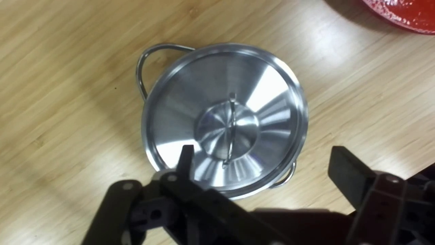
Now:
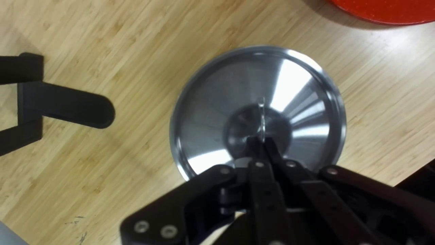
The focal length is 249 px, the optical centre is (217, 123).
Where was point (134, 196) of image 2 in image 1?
[14, 213]
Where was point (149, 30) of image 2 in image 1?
out of view
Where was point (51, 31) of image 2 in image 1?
out of view
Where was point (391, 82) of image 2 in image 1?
[375, 99]
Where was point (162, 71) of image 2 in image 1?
[74, 29]
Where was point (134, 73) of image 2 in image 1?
[22, 21]
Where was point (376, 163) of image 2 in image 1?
hidden
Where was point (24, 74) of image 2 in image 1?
out of view
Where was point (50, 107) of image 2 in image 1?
out of view
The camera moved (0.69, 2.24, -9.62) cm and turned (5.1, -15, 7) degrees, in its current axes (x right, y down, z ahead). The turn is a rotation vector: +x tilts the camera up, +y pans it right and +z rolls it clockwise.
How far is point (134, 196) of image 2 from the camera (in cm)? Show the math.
Same point in image 1: (14, 213)
Lens distortion: small
Without the rotation = (14, 213) rotated by (-5.1, 15, -7) degrees = (111, 241)
Shift in y = 241 − 196 = 45 px
Pixels from centre = 241 − 123 = 118 px
Depth = (focal length × move down − pixels from centre × move ahead) ÷ shift = (249 × 2.24 − 118 × (-9.62)) ÷ 45 = (557.76 − (-1135.16)) ÷ 45 = 1692.92 ÷ 45 = 37.6 cm
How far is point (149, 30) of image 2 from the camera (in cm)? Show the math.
Same point in image 1: out of view, so can't triangulate
Depth by eye ≈ 31.3 cm
